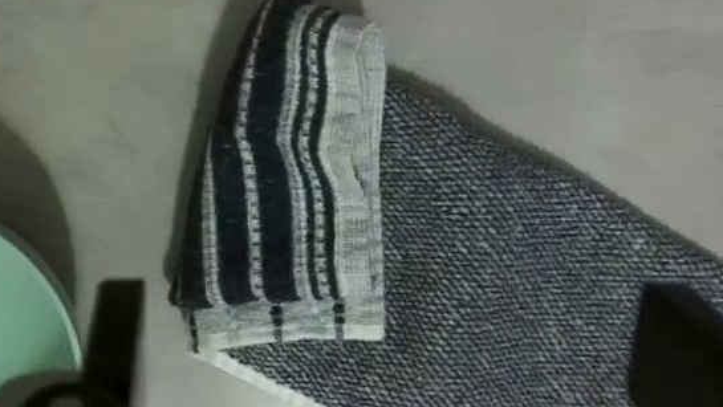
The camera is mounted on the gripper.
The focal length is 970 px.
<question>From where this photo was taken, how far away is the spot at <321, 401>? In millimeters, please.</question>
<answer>457 mm.</answer>
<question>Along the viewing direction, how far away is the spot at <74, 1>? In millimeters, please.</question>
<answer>423 mm.</answer>
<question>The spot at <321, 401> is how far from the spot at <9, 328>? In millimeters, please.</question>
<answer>149 mm.</answer>
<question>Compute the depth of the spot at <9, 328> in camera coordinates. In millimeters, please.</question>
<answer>428 mm.</answer>
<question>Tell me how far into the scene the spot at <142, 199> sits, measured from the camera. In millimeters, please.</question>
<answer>441 mm.</answer>
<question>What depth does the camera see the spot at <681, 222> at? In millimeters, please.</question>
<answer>467 mm.</answer>
